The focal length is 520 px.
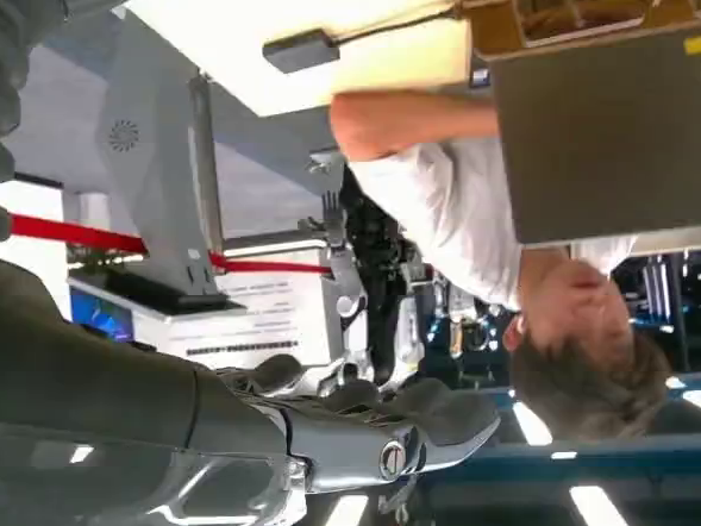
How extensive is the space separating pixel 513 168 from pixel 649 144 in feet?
0.321

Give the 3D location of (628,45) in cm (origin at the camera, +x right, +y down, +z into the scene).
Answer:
(21.7, -16.9, 39.2)

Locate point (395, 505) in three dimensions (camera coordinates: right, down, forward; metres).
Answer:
(0.181, 0.961, 2.037)

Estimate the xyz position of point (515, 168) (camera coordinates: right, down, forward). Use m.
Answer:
(0.124, -0.071, 0.381)

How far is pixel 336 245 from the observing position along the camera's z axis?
6.970 feet

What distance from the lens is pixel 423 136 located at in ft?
2.094

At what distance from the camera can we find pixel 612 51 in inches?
15.48

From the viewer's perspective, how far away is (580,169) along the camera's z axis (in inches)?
14.67

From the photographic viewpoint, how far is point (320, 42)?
1.652ft

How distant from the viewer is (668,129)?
368mm

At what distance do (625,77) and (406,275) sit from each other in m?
1.955

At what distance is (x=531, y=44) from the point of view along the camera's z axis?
0.841ft

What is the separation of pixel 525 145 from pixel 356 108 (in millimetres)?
292

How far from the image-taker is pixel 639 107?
376mm

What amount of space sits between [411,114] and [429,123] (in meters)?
0.024

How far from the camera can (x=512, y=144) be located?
0.387 m
